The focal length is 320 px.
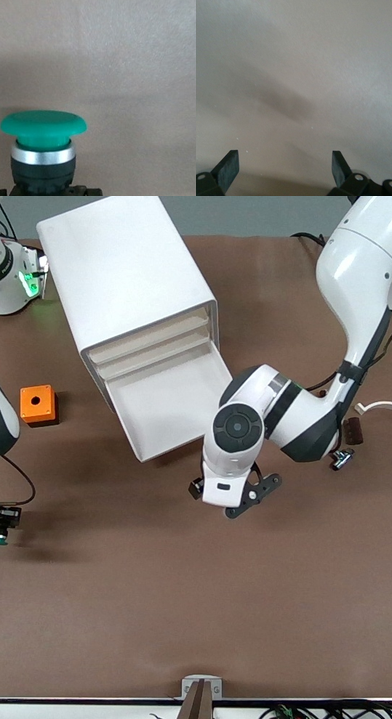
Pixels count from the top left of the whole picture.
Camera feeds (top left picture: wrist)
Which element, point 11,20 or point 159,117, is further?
point 159,117

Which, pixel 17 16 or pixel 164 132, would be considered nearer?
pixel 17 16

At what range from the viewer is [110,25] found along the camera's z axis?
7.80 inches

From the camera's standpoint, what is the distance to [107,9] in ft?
0.645

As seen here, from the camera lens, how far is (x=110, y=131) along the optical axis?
0.681ft

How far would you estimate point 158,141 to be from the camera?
8.38 inches

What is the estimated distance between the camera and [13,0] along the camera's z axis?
0.188 metres

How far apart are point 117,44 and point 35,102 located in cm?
6.2

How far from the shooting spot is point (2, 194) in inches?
5.92

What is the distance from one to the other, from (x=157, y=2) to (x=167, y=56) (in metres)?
0.034

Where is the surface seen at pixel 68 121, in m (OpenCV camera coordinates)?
(-0.013, 0.010, 0.142)

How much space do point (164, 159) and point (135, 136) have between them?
0.083 ft

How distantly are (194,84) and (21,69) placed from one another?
111 mm

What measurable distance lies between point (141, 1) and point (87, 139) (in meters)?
0.093

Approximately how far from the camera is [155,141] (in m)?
0.213

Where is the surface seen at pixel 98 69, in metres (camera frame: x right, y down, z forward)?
(0.000, -0.018, 0.201)

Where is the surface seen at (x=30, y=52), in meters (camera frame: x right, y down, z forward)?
(-0.042, -0.028, 0.194)

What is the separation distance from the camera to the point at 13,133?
13.5cm

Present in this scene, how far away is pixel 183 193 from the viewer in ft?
0.724

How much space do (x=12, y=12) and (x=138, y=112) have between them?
10.0 centimetres
